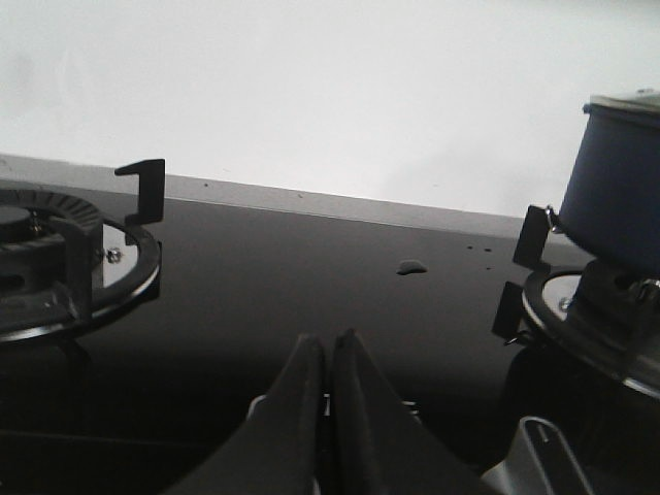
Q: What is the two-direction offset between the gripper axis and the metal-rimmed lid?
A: 0.167 m to the right; 0.035 m up
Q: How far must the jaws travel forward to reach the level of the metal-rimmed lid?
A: 0.201 m
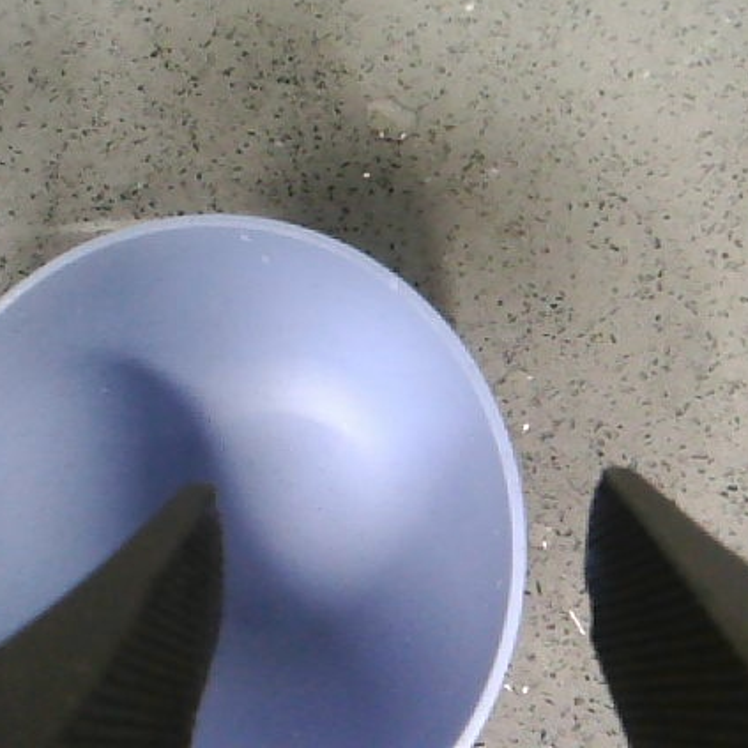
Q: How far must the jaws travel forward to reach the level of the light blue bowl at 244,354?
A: 0.140 m
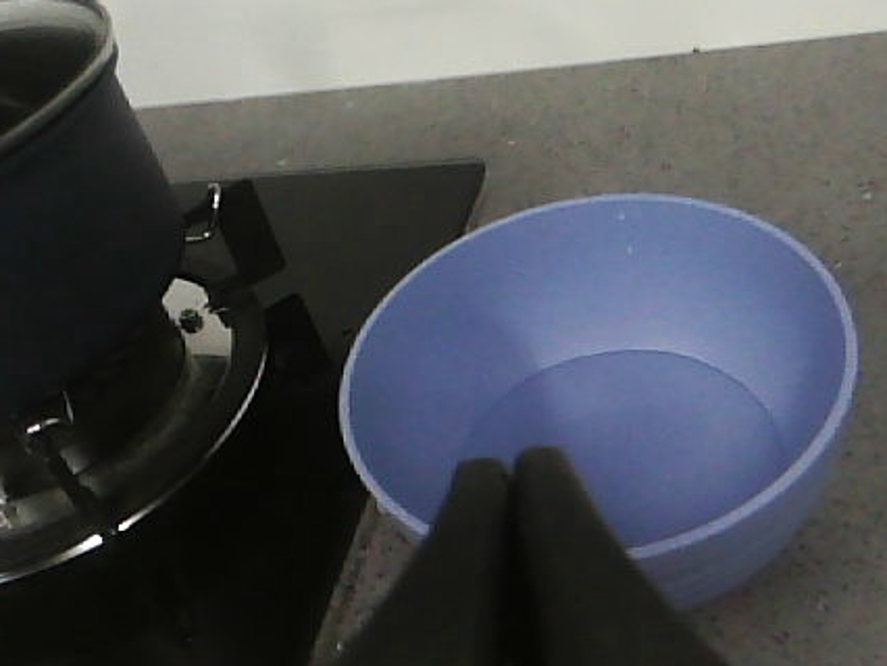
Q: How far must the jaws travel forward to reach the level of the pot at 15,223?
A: 0.197 m
